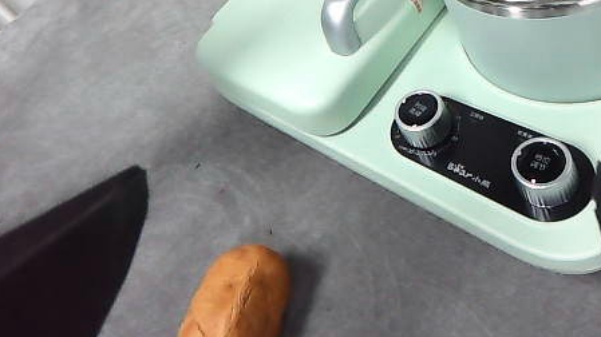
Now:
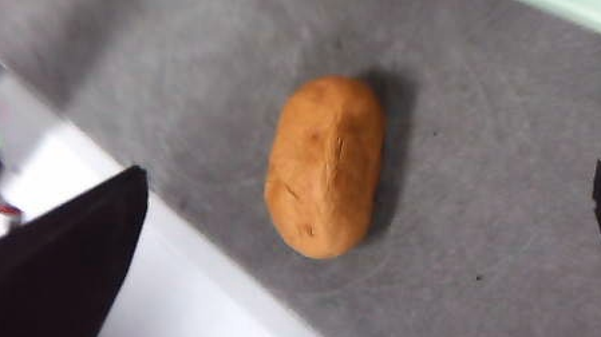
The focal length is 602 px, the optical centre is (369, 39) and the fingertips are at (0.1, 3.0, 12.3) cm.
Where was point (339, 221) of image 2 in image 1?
out of view
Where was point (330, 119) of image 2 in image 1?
[245, 272]
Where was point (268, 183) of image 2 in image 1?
[184, 324]
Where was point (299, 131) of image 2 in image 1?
[219, 281]
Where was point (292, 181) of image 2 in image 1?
[203, 320]
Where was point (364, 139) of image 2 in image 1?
[269, 298]
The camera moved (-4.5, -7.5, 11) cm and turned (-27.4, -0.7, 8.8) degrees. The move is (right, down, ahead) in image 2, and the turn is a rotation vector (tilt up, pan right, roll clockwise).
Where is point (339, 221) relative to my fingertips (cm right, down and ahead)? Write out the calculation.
In image 1: out of view, so can't triangulate
Depth by eye ≈ 29.6 cm
Right of the camera = (x − centre x) × depth / focal length = (339 − 369) × 29.6 / 602 = -1.5 cm
Down from the camera = (y − centre y) × depth / focal length = (221 − 39) × 29.6 / 602 = 8.9 cm
From the fingertips = (right, down, depth) − fingertips = (-1.5, 8.9, 29.6) − (0.1, 3.0, 12.3) = (-1.6, 5.9, 17.3) cm
Between the fingers? no
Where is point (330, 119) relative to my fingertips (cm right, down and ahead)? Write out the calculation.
In image 1: (245, 272)
Lens distortion: small
Corrected for the turn = (245, 272) rotated by (27.4, 0.7, -8.8) degrees = (274, -12)
Parallax in y = -12 − 119 = -131 px
Pixels from centre = -12 − 39 = -51 px
Depth = (focal length × move down − pixels from centre × move ahead) / parallax = (602 × (-7.5) − (-51) × 11) / (-131) = (-4515 − (-561)) / (-131) = -3954 / (-131) = 30.2 cm
Right of the camera = (x − centre x) × depth / focal length = (330 − 369) × 30.2 / 602 = -2.0 cm
Down from the camera = (y − centre y) × depth / focal length = (119 − 39) × 30.2 / 602 = 4.0 cm
From the fingertips = (right, down, depth) − fingertips = (-2.0, 4.0, 30.2) − (0.1, 3.0, 12.3) = (-2.1, 1.0, 17.9) cm
Between the fingers? no
